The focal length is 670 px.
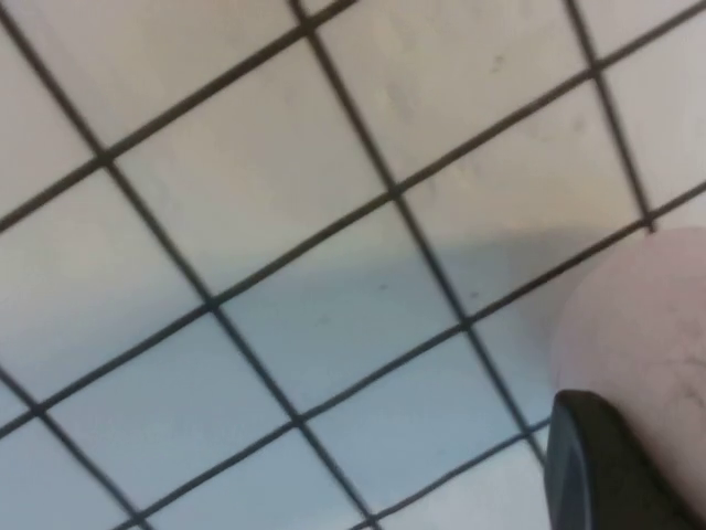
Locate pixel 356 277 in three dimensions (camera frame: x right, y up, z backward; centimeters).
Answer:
(0.0, -0.1, -16.7)

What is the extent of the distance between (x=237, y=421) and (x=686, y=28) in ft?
0.47

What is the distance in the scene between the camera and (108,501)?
17.9 centimetres

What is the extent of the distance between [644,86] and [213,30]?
0.10 meters

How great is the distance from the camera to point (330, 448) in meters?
0.18

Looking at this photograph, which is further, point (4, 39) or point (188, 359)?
point (188, 359)

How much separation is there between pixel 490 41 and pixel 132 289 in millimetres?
101

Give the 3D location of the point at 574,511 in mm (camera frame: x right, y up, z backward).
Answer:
(32, -36, -100)

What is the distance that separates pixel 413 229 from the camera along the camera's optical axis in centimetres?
16.2

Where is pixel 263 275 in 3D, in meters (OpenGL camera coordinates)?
(-0.022, -0.001, -0.161)

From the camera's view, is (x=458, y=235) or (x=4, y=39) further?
(x=458, y=235)

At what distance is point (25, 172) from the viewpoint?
150mm

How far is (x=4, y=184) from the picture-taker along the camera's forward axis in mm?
151

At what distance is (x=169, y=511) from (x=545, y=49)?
0.491 feet

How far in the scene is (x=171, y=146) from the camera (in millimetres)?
153

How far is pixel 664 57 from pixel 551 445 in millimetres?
95

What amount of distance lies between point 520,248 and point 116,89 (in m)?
0.10

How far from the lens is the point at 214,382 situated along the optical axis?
0.17 metres

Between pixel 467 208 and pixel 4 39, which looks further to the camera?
pixel 467 208

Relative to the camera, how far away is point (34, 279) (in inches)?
6.25

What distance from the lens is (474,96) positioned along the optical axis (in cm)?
15.4
